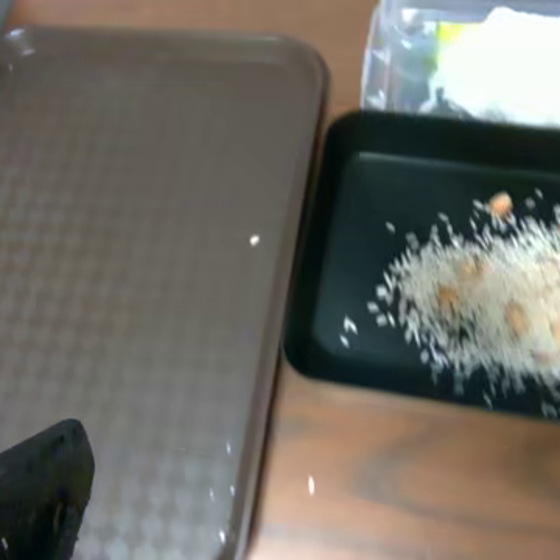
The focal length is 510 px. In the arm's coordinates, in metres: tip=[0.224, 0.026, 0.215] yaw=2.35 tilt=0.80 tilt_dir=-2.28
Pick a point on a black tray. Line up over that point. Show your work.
Black tray: pixel (408, 168)
Going straight down, the gripper lands at: (361, 469)
Gap right in the image ≈ 0.037 m
Gap up in the image ≈ 0.207 m
Image right, in the arm's axes = (cos(yaw), sin(yaw)) = (cos(2.35), sin(2.35)) = (-0.703, 0.711)
Image up, in the arm's axes = (-sin(yaw), cos(yaw)) = (-0.711, -0.703)
Move = gap right × image right + gap up × image up = 0.037 × (-0.703, 0.711) + 0.207 × (-0.711, -0.703) = (-0.173, -0.119) m
Target = tip + move = (0.224, 0.026) + (-0.173, -0.119) = (0.051, -0.093) m
Distance to move = √((-0.173)² + (-0.119)²) = 0.210 m
Lined up before moving (within 0.02 m)? 0.210 ≥ 0.02, so no
